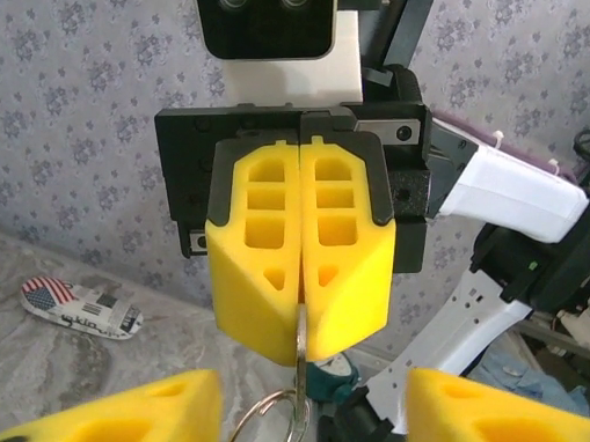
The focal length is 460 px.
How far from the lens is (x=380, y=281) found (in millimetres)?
120

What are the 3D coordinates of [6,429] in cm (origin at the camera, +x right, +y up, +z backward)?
(-30.5, -22.1, -48.1)

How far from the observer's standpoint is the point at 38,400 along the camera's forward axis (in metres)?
0.52

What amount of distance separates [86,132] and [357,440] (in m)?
0.61

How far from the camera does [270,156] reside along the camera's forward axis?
0.452 ft

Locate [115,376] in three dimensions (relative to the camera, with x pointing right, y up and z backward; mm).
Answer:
(-234, -203, -593)

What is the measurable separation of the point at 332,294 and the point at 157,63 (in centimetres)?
68.1

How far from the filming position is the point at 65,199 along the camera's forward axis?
79.3cm

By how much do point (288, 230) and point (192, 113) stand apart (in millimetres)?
65

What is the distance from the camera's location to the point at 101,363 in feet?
1.97

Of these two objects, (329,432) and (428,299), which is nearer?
(329,432)

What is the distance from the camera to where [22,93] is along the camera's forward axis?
28.50 inches

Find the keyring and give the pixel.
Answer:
(268, 400)

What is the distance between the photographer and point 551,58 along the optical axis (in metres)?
0.67

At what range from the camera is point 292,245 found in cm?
11.6

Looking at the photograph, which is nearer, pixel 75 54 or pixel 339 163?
pixel 339 163

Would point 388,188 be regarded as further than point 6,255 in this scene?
No

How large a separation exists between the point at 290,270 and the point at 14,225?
2.842 ft
